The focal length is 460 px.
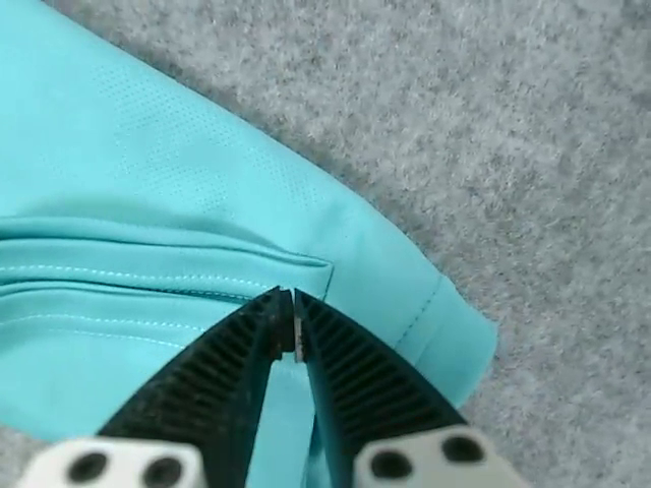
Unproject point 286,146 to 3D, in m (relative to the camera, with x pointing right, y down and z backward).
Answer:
(-0.010, -0.028, -0.140)

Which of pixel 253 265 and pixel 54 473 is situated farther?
pixel 253 265

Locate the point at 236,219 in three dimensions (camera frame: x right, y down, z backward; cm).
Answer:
(-2.6, -0.6, -14.4)

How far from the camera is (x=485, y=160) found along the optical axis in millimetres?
151

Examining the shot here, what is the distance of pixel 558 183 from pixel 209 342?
0.404 ft

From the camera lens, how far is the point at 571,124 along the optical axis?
0.150 meters

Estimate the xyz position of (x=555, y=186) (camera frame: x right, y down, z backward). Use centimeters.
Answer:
(7.9, -1.7, -15.5)

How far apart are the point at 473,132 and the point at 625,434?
14.1 cm

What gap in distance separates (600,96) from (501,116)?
3.3 cm

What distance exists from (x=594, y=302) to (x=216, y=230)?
13.7 centimetres

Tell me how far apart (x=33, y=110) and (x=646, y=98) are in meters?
0.188

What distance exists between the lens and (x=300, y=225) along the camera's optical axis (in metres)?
0.146

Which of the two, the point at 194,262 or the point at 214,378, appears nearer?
the point at 214,378

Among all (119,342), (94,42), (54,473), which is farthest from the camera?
(119,342)

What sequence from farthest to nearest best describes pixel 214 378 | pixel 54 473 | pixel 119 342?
pixel 119 342
pixel 214 378
pixel 54 473

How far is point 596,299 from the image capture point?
16.9cm

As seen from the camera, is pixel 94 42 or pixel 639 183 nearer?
pixel 94 42

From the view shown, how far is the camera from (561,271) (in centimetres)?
16.3

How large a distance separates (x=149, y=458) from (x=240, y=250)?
8.1cm

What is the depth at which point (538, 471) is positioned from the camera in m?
0.187

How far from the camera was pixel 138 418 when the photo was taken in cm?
8.4

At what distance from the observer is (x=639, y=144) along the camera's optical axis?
153 millimetres

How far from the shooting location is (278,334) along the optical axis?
0.122 metres
